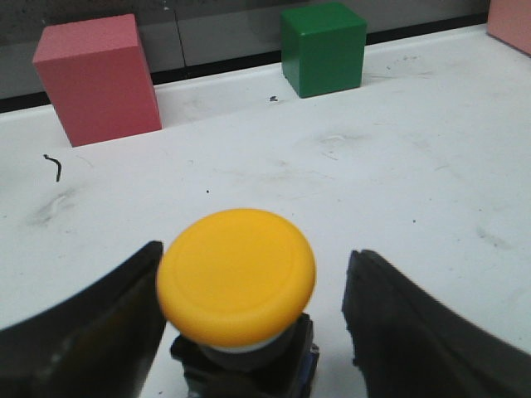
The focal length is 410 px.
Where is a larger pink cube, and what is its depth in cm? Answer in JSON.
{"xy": [91, 65], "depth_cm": 24.0}
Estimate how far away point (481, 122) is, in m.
0.265
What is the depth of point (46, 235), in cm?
21.0
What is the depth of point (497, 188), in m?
0.217
